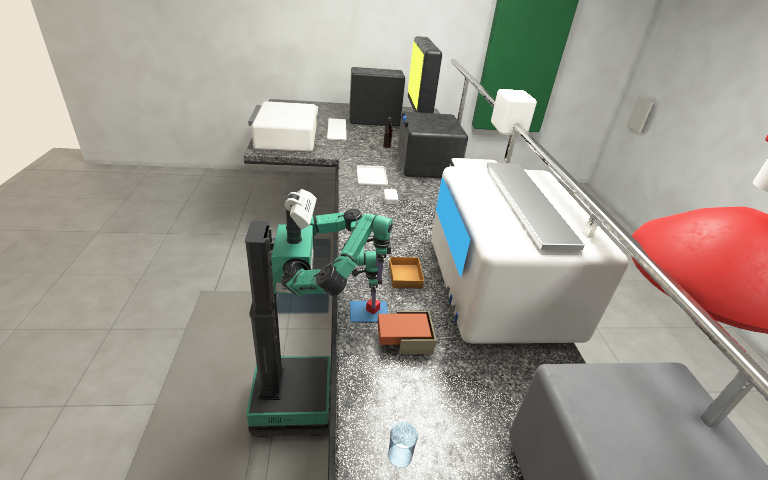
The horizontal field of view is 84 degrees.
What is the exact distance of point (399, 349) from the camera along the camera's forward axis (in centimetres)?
181.7

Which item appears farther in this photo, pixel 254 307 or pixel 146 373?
pixel 146 373

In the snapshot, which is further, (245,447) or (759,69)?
(759,69)

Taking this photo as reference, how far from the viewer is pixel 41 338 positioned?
2846mm

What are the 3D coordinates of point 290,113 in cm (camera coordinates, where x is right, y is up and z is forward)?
(-79.0, 106.8, 359.9)

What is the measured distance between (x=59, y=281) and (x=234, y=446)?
2.110 metres

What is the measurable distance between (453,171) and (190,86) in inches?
141.26

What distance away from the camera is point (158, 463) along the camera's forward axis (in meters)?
2.235

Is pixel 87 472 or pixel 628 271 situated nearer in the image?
pixel 87 472

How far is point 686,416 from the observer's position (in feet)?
4.009

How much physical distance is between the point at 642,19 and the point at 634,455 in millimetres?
4964

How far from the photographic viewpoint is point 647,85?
4602 mm

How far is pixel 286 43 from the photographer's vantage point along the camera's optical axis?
438.7 cm

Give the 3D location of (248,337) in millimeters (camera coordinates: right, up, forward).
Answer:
(-949, -683, 2985)

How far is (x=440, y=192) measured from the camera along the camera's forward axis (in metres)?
2.228

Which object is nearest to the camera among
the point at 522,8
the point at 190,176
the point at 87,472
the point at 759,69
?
the point at 87,472

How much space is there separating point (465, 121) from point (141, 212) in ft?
11.890

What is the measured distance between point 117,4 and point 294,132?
7.901 ft

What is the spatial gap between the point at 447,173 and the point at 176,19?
356.1 cm

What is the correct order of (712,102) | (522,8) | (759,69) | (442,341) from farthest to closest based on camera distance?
(522,8) → (712,102) → (759,69) → (442,341)

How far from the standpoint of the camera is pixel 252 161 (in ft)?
11.150

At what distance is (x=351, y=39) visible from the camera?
14.488ft

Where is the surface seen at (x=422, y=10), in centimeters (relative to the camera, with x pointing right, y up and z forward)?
(39.0, 232.5, 431.8)
